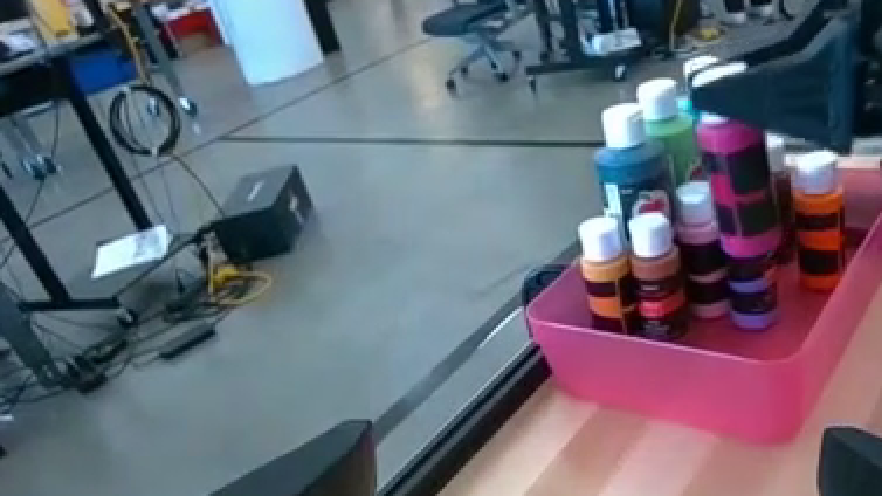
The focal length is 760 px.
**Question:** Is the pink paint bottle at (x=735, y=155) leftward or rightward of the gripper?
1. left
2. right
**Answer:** 2

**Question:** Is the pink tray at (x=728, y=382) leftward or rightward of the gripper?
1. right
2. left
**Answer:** 1

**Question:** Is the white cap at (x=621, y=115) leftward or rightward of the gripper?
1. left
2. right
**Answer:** 2

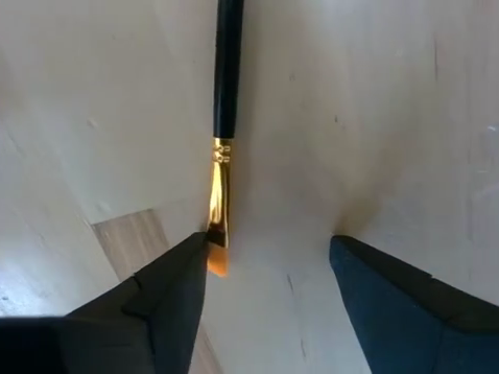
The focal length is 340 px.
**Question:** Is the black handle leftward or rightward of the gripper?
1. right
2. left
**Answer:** 2

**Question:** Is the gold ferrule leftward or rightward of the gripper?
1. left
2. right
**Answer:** 1

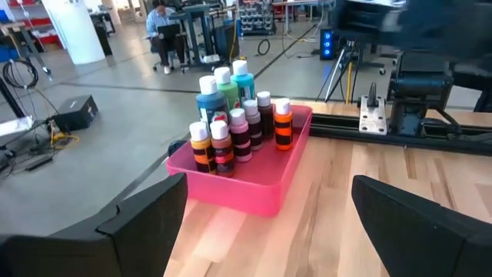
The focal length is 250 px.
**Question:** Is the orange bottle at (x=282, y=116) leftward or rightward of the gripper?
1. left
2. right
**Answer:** 2

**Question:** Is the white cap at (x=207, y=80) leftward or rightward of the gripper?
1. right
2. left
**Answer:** 2

